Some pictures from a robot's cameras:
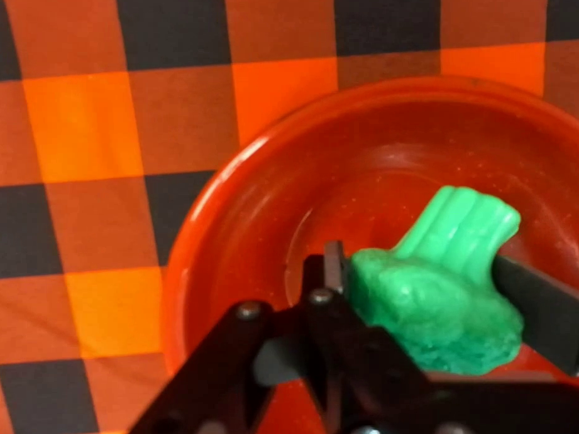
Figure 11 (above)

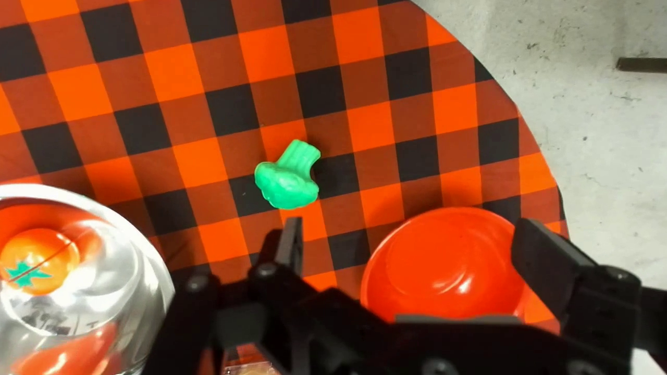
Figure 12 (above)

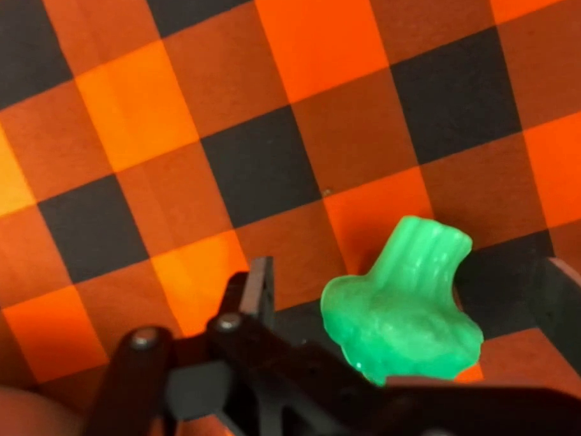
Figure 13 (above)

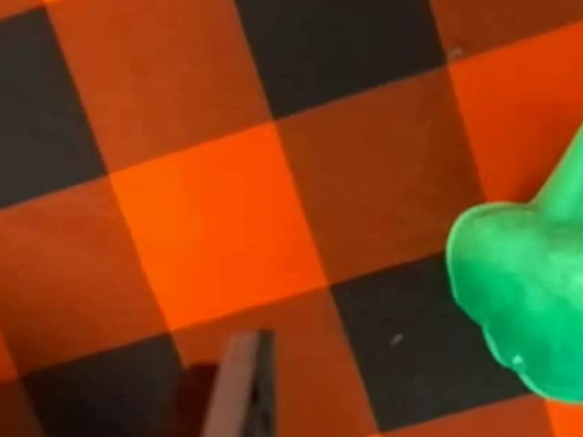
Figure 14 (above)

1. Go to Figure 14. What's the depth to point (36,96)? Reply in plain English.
I'd estimate 24.7 cm.
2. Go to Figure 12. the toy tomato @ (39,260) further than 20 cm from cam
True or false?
true
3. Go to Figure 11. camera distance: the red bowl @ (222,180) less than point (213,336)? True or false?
false
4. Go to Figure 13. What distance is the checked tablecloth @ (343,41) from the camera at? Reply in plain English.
Around 18.1 cm.
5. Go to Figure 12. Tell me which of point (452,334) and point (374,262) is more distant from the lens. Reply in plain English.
Looks like point (374,262).
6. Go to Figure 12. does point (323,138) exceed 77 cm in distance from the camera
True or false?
false
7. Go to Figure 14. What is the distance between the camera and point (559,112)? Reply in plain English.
Point (559,112) sits about 22.9 cm away.
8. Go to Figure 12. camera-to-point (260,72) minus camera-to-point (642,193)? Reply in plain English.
Just about -75.8 cm.
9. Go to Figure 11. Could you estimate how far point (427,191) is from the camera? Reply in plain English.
18.3 cm from the camera.
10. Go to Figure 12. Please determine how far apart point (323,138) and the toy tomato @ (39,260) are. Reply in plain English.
Approximately 27.0 cm.
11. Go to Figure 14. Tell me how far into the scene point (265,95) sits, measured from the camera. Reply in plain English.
Maybe 23.9 cm.
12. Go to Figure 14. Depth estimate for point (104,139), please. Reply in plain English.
Estimated at 24.7 cm.
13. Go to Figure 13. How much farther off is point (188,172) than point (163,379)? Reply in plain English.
By about 10.8 cm.
